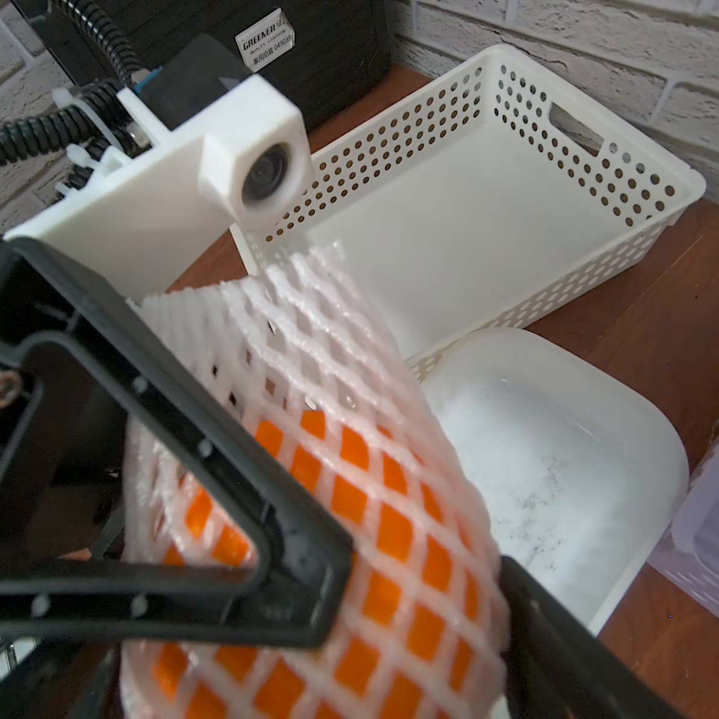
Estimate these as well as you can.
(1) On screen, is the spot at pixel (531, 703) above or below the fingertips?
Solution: below
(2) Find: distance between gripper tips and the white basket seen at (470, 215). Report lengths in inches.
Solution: 16.6
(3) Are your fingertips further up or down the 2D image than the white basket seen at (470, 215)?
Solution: down
